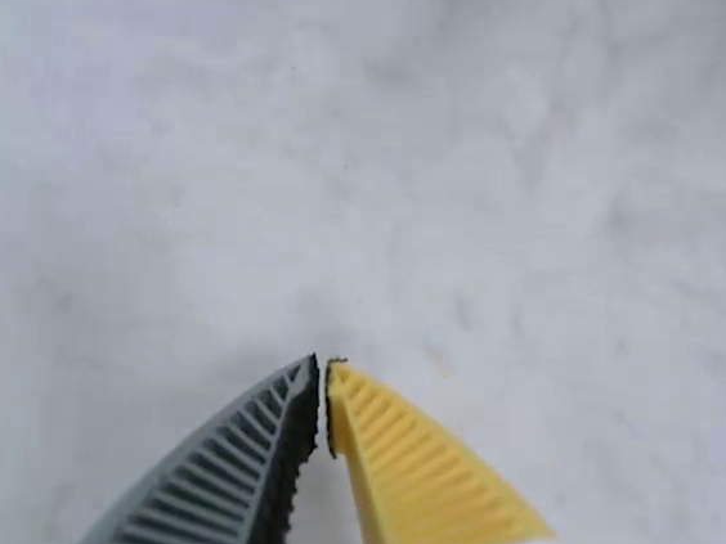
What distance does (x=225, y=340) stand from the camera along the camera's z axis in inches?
6.84

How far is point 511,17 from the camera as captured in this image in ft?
0.54

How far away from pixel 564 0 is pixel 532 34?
1.2 cm

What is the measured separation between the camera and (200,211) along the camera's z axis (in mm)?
181

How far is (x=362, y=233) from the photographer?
168 mm

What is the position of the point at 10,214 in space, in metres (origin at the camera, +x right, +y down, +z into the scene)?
(-0.119, -0.019, 0.197)

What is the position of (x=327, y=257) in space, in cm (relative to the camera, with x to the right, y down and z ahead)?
(-1.0, -0.4, 17.0)

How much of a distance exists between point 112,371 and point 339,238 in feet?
0.27

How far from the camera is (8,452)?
18.6 cm

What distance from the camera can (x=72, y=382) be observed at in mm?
183

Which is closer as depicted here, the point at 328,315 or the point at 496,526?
the point at 496,526

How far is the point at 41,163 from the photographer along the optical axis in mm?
197

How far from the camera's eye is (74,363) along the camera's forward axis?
184 millimetres

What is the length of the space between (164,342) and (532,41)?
0.14 meters

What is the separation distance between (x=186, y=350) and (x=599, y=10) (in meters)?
0.15

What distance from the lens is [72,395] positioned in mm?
183

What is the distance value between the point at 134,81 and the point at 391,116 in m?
0.09

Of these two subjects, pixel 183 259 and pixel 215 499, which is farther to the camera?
pixel 183 259

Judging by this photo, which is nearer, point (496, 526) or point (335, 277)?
point (496, 526)

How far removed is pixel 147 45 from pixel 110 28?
16 millimetres

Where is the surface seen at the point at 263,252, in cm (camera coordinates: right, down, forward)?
(-3.0, -0.6, 17.4)
